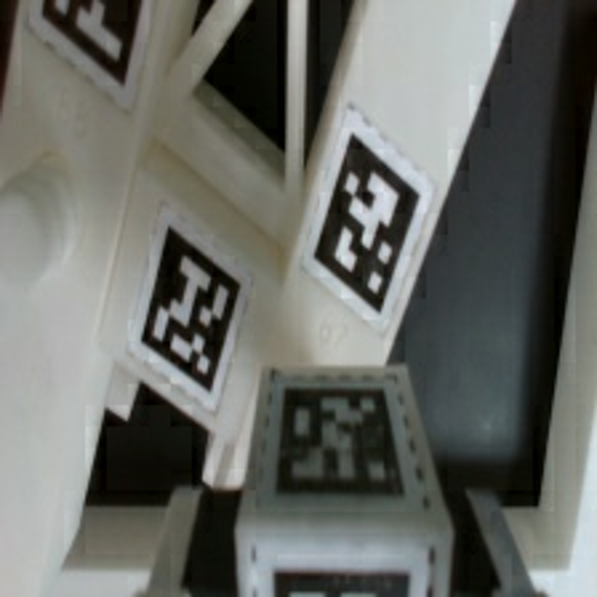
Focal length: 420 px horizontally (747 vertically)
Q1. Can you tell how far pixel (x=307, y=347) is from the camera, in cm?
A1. 11.3 cm

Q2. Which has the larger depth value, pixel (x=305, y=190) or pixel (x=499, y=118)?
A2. Pixel (x=499, y=118)

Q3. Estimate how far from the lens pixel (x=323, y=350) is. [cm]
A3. 11.3 cm

